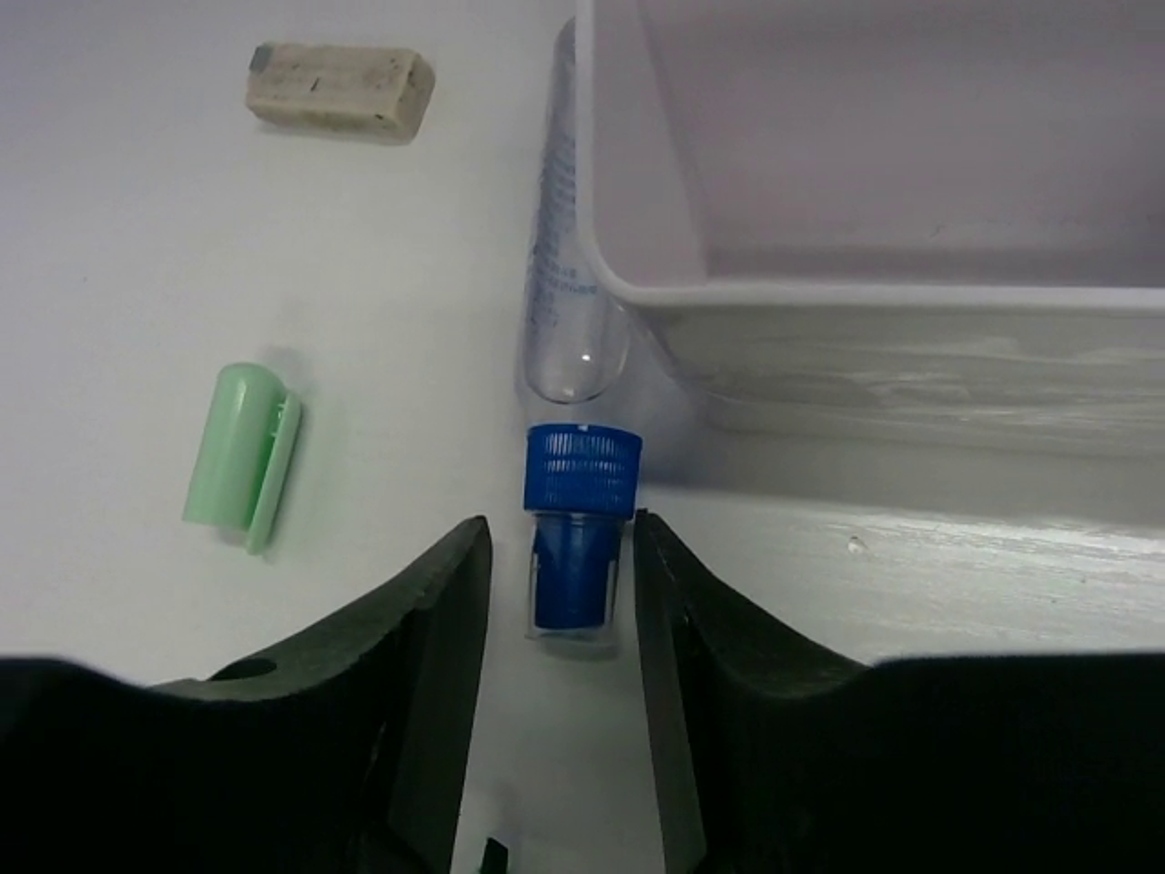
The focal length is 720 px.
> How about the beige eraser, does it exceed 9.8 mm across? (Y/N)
Y
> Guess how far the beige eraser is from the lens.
199 mm
